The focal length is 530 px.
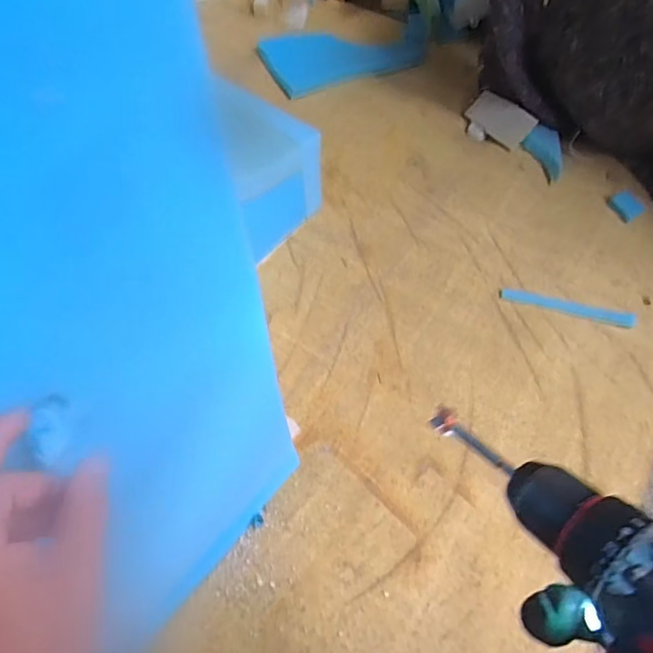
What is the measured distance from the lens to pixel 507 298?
0.994 metres

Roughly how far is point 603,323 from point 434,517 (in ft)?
1.600

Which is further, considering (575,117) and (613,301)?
(575,117)

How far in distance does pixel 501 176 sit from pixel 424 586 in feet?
2.724

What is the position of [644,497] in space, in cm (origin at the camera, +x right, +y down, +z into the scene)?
(48.8, 26.2, 81.5)

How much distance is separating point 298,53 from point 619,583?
1.363 metres

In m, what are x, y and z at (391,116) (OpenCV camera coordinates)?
(0.151, -0.491, 1.240)

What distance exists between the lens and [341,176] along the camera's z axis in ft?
3.713

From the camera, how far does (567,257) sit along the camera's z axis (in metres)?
1.053

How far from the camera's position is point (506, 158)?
3.853 ft

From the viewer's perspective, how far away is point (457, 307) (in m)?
0.979

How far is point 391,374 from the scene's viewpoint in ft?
2.991

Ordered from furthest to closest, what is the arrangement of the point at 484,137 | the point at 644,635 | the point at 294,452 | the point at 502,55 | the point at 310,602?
the point at 484,137 → the point at 502,55 → the point at 294,452 → the point at 310,602 → the point at 644,635

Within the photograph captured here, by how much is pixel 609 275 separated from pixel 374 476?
61.7 cm

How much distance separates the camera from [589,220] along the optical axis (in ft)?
3.637

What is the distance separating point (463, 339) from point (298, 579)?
0.482m

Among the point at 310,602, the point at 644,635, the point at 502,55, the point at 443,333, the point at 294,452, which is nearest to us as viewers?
the point at 644,635

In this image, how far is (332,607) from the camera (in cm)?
71.5

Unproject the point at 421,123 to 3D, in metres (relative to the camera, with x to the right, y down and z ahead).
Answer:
(0.219, -0.468, 1.226)

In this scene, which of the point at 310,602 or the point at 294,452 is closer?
the point at 310,602

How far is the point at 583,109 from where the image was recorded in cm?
108.8

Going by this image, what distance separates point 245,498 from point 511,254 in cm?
68.9

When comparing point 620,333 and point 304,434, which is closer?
point 304,434
